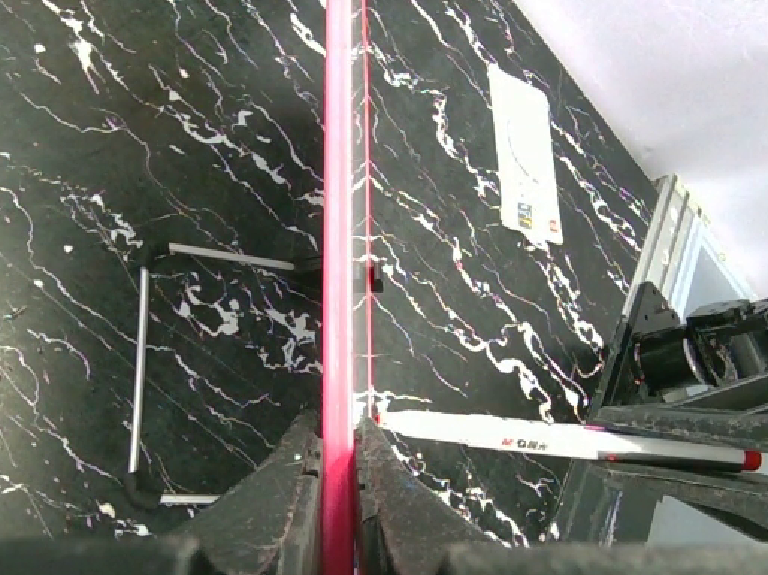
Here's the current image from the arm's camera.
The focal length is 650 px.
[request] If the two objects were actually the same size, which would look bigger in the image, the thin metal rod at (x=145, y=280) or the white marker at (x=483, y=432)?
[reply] the white marker
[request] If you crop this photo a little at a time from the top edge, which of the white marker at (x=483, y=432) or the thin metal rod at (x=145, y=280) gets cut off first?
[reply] the thin metal rod
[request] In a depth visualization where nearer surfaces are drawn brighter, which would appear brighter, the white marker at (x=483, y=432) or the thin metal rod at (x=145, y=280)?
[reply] the white marker
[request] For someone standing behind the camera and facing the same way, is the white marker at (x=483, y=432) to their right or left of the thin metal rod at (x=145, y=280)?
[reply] right
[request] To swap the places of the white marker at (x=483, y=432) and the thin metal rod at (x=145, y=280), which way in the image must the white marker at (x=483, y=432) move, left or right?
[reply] left
